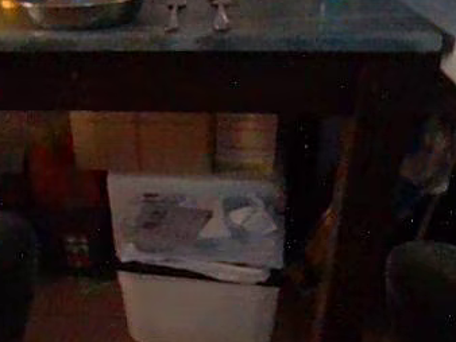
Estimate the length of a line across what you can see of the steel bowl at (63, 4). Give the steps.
Physical span ≈ 12.6 cm
Edges: (20, 4), (140, 4)
Apparent span = 140 - 20 = 120 px
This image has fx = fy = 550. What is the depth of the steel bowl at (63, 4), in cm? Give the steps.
Distance from the camera = focal length * physical span / apparent span = 550 * 12.6 / 120 = 57.8 cm
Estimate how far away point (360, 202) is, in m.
0.659
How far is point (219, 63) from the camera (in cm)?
56.9
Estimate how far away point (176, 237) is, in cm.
100.8
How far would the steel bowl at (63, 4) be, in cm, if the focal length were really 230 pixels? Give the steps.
Distance from the camera = focal length * physical span / apparent span = 230 * 12.6 / 120 = 24.1 cm
